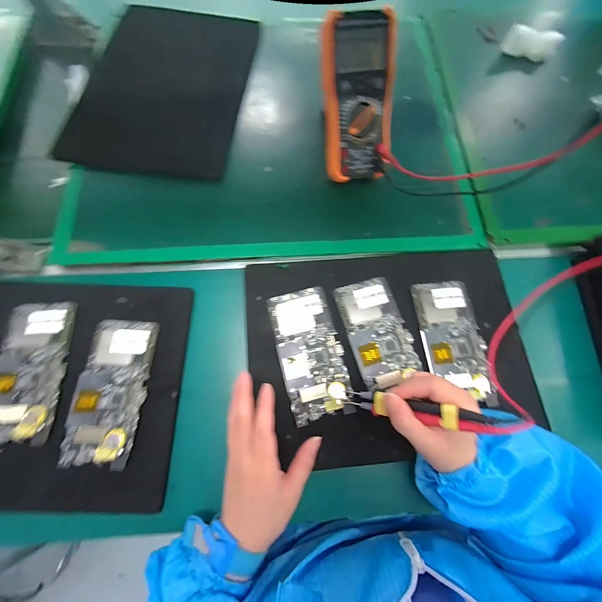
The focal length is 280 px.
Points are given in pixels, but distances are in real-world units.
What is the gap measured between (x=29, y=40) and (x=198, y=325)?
569 mm

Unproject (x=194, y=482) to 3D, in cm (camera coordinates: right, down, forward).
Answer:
(-11.9, 20.3, 31.2)

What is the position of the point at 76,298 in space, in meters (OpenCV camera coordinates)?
(-0.279, -0.004, 0.347)

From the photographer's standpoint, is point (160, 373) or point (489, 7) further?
point (489, 7)

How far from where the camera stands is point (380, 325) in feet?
1.159

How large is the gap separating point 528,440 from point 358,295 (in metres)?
0.219

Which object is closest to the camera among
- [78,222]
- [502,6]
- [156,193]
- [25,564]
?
[78,222]

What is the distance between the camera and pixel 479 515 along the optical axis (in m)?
0.249

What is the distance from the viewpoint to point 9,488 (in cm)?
29.3

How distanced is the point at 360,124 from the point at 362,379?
320mm

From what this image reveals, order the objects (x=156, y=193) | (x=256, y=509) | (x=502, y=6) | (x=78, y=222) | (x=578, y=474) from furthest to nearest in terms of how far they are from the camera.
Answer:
1. (x=502, y=6)
2. (x=156, y=193)
3. (x=78, y=222)
4. (x=578, y=474)
5. (x=256, y=509)

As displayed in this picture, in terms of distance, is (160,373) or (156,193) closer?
(160,373)

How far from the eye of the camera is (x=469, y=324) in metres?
0.355

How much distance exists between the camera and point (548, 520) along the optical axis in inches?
10.08

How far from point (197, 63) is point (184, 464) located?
0.579 meters

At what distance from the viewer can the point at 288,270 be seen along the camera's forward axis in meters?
0.374

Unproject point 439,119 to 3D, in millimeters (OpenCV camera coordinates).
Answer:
(227, -298, 458)

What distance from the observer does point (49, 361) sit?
323 millimetres

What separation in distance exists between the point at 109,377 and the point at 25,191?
35.4cm

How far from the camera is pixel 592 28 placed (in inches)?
34.00

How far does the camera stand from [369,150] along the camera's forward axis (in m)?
0.376

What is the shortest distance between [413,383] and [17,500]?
1.379 feet

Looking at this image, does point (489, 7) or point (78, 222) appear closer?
point (78, 222)
